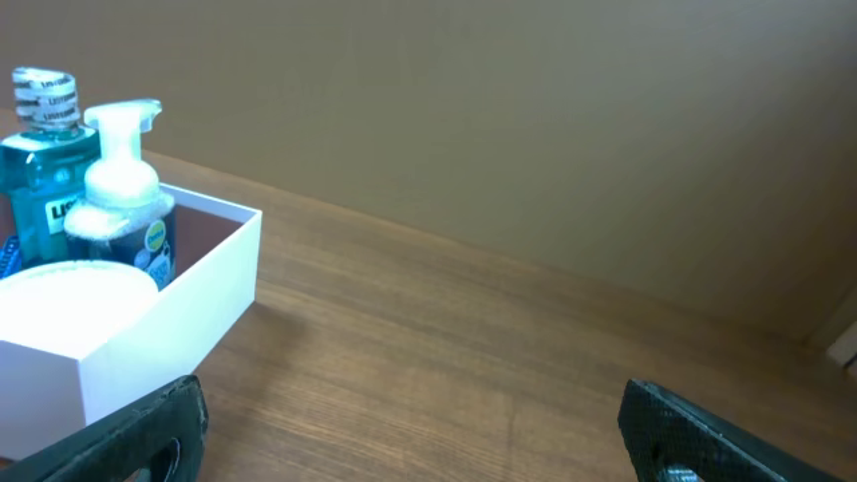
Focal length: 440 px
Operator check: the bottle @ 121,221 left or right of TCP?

My answer: left.

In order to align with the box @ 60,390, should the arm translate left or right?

That's left.

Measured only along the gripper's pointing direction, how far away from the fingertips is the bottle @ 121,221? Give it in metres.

I'd say 0.189 metres.

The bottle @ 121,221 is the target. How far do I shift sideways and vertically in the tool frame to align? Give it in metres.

Move the gripper 0.201 metres left and 0.036 metres down.

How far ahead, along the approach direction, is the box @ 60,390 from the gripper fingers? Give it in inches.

Around 3.3 inches forward.

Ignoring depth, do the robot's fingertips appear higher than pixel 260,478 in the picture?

Yes.

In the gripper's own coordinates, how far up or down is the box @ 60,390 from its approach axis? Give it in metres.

The TCP, moving up or down in gripper coordinates to center on the box @ 60,390, needs to go 0.079 metres down.

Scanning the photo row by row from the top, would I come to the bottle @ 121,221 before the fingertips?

Yes.

